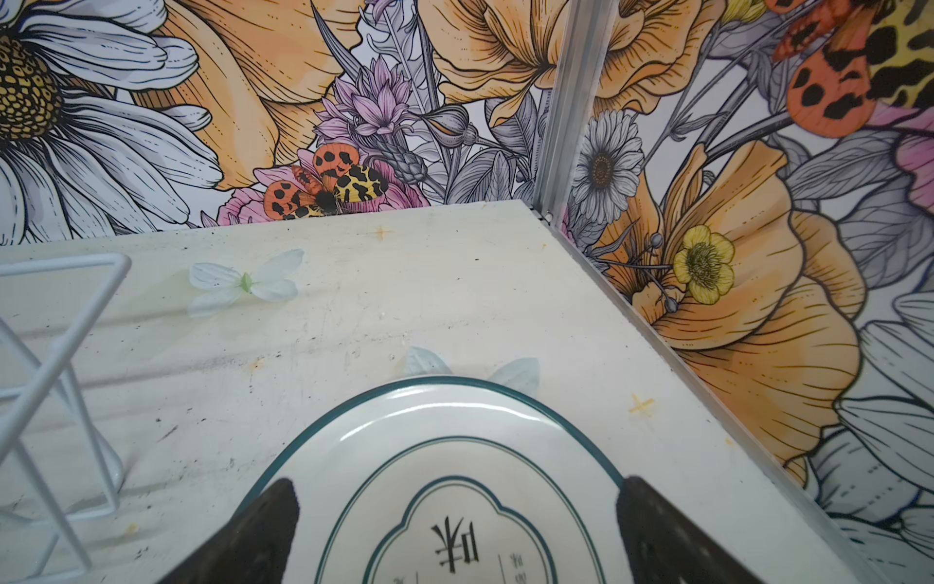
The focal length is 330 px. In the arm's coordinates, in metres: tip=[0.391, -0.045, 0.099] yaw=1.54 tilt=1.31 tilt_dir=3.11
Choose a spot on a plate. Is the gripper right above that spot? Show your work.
Plate: pixel (456, 444)
Where the gripper would land: (449, 561)
Offset right in the picture: about 0.003 m
Offset up in the picture: about 0.048 m
Picture right, in the arm's axes = (cos(yaw), sin(yaw)) = (cos(1.54), sin(1.54)) = (0.031, 1.000)
Picture up, in the arm's axes = (-sin(yaw), cos(yaw)) = (-1.000, 0.031)
Move = offset right * picture right + offset up * picture up = 0.003 * (0.031, 1.000) + 0.048 * (-1.000, 0.031) = (-0.048, 0.004) m
New position = tip + move = (0.391, -0.045) + (-0.048, 0.004) = (0.343, -0.041) m
Length of the move = sqrt((-0.048)^2 + 0.004^2) = 0.048 m
Lined up (within 0.02 m)? 0.048 >= 0.02, so no
